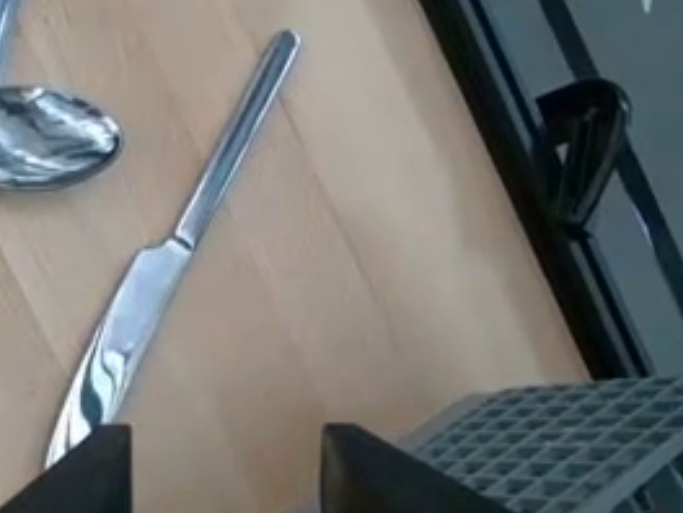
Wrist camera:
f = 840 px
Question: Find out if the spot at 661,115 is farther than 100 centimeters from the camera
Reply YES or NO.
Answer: YES.

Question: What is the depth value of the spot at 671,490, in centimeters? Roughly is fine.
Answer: Roughly 28 centimeters.

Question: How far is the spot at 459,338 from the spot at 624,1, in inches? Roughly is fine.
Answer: Roughly 69 inches.

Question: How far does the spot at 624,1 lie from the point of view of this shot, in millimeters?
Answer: Roughly 1988 millimeters.

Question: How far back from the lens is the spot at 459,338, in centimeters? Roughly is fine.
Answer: Roughly 40 centimeters.

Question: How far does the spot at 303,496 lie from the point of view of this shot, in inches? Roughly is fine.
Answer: Roughly 13 inches.

